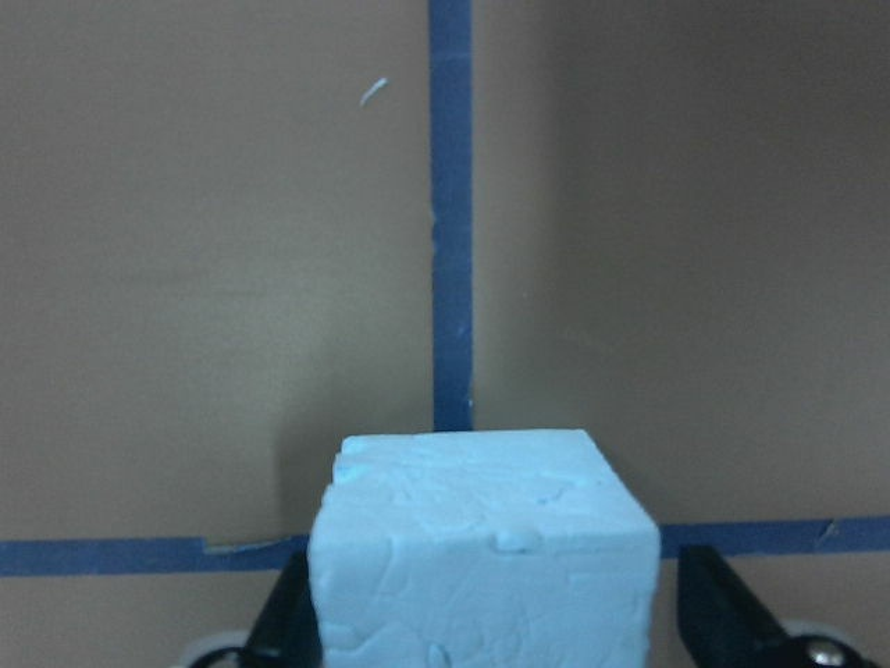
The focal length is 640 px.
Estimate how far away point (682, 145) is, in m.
0.156
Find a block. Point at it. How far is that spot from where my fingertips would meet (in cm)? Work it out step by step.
Where the fingertips would meet: at (498, 568), depth ≈ 16.0 cm
Block: at (480, 550), depth ≈ 10.8 cm
Ahead = object depth − fingertip depth = 10.8 − 16.0 = -5.2 cm
Right of the fingertips ≈ -0.7 cm
Down from the fingertips ≈ -2.2 cm
Straight-line distance = √(ahead² + right² + down²) = √((-5.2)² + (-0.7)² + (-2.2)²) = 5.7 cm
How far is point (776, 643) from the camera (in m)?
0.104
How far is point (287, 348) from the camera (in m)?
0.161
